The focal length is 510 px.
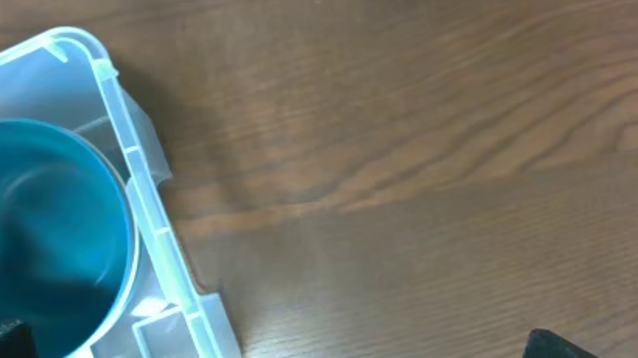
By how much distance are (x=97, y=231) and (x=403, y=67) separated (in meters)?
0.278

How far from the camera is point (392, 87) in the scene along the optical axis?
1.384ft

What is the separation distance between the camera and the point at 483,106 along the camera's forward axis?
0.421m

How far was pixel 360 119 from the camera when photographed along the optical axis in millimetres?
420

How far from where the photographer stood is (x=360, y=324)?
0.406m

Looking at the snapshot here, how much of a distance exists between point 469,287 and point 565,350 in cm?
33.9

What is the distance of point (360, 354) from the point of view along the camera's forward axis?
0.404 metres

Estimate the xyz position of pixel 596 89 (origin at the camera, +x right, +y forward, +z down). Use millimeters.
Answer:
(219, 422, -71)

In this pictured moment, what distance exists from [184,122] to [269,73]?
0.083 m

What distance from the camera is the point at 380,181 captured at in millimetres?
415

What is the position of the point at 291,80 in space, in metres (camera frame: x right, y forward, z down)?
(-0.024, 0.423, -0.083)

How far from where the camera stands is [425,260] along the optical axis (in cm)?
41.0

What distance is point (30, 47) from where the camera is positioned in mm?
285

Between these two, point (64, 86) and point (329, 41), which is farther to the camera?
point (329, 41)

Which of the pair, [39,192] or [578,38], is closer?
[39,192]

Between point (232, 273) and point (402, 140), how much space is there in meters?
0.175

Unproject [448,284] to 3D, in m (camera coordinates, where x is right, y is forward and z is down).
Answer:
(0.101, 0.409, 0.083)

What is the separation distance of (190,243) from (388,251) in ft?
0.529

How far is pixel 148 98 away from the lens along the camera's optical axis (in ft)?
1.381

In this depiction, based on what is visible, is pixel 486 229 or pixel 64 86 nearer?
pixel 64 86

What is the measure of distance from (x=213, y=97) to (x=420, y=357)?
269 millimetres
